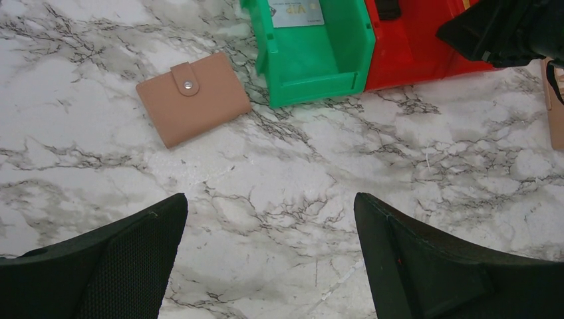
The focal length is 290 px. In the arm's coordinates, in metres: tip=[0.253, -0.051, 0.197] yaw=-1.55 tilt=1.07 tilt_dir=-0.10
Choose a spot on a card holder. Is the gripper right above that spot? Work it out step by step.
Card holder: at (194, 98)
Where the gripper would land: (241, 207)
Error right in the image ≈ -0.056 m
Error up in the image ≈ 0.117 m
Image right, in the arm's axes = (cos(yaw), sin(yaw)) = (cos(-1.55), sin(-1.55)) = (0.021, -1.000)
Image up, in the arm's axes = (-sin(yaw), cos(yaw)) = (1.000, 0.021)
Move = error right × image right + error up × image up = -0.056 × (0.021, -1.000) + 0.117 × (1.000, 0.021) = (0.116, 0.058) m
New position = tip + move = (0.253, -0.051) + (0.116, 0.058) = (0.369, 0.007) m
Distance to move = √(0.116² + 0.058²) = 0.130 m
Lined up (within 0.02 m)? 0.130 ≥ 0.02, so no
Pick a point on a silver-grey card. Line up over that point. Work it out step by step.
Silver-grey card: at (304, 16)
Where the gripper would land: (241, 207)
Error right in the image ≈ 0.076 m
Error up in the image ≈ 0.252 m
Image right, in the arm's axes = (cos(yaw), sin(yaw)) = (cos(-1.55), sin(-1.55)) = (0.021, -1.000)
Image up, in the arm's axes = (-sin(yaw), cos(yaw)) = (1.000, 0.021)
Move = error right × image right + error up × image up = 0.076 × (0.021, -1.000) + 0.252 × (1.000, 0.021) = (0.254, -0.071) m
New position = tip + move = (0.253, -0.051) + (0.254, -0.071) = (0.507, -0.122) m
Distance to move = √(0.254² + (-0.071)²) = 0.264 m
Lined up to begin with (within 0.02 m)? 0.264 ≥ 0.02, so no
